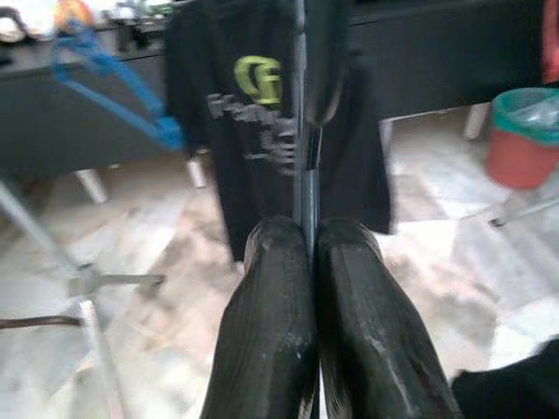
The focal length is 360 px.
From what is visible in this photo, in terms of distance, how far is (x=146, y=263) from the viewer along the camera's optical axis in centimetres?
107.8

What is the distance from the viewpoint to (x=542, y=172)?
108.2 centimetres

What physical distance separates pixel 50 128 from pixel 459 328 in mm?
1223

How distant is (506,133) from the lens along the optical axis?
3.486 feet

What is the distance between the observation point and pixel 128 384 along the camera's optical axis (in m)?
0.809

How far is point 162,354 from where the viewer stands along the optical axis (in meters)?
0.855

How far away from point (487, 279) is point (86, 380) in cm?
102.8

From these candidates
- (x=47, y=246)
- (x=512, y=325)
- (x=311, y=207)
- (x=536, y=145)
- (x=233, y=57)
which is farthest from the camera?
(x=536, y=145)

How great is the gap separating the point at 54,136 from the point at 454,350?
3.981ft

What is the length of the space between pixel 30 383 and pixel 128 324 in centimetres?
24.3

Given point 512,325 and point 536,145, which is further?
point 536,145

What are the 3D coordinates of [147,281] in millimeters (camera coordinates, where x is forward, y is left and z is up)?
(930, 362, -196)

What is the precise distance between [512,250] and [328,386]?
1.109 meters

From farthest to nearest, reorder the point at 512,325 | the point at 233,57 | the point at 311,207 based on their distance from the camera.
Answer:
1. the point at 512,325
2. the point at 233,57
3. the point at 311,207

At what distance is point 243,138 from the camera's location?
1.705 feet

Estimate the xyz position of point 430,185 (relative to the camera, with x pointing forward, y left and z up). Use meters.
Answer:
(1.210, -0.504, 0.077)

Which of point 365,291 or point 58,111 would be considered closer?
point 365,291

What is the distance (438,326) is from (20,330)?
1087mm

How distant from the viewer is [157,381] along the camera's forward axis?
2.651 feet

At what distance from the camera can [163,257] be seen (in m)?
1.088

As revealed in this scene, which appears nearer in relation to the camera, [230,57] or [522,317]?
[230,57]

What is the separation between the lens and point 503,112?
1.038m

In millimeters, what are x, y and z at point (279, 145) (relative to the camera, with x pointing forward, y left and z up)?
(488, 6, 87)
